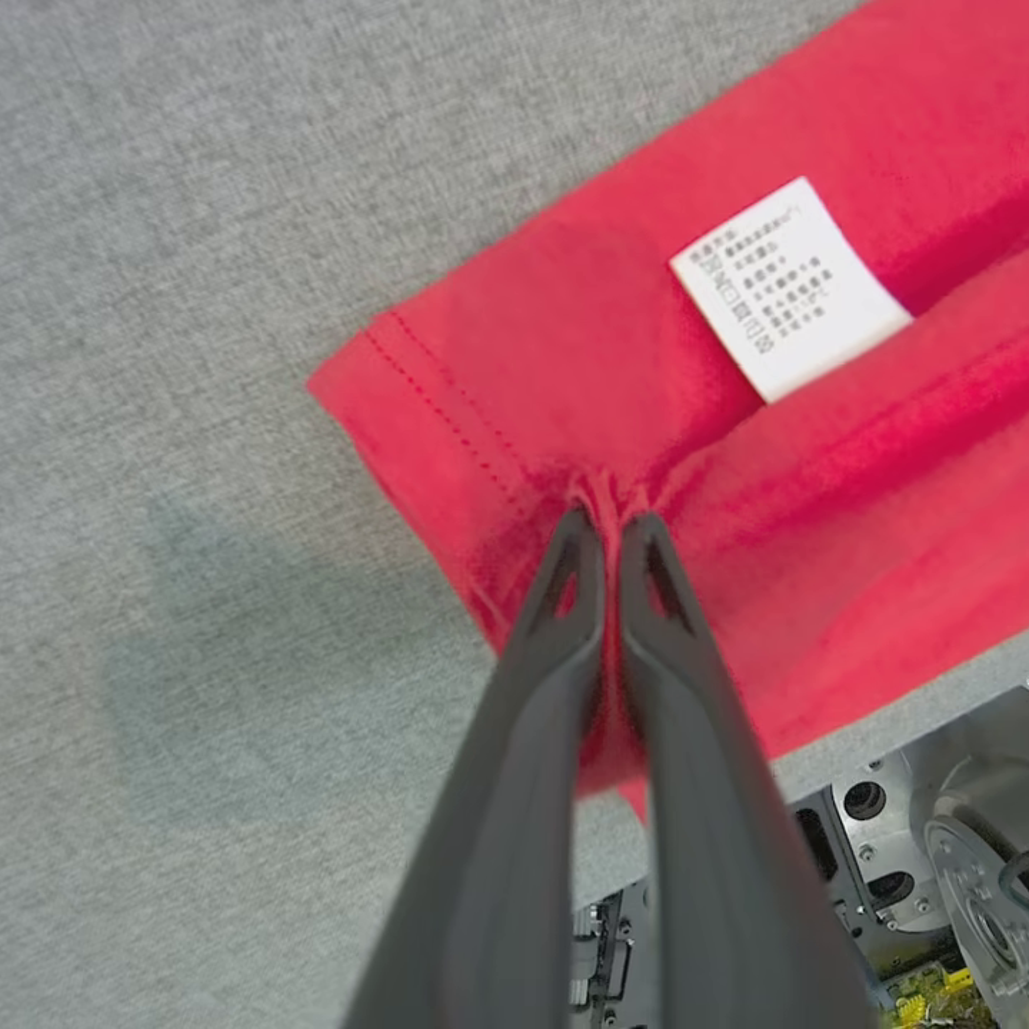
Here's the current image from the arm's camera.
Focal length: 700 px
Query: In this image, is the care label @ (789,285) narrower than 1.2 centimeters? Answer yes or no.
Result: no
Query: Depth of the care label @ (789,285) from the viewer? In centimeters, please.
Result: approximately 12.9 centimeters
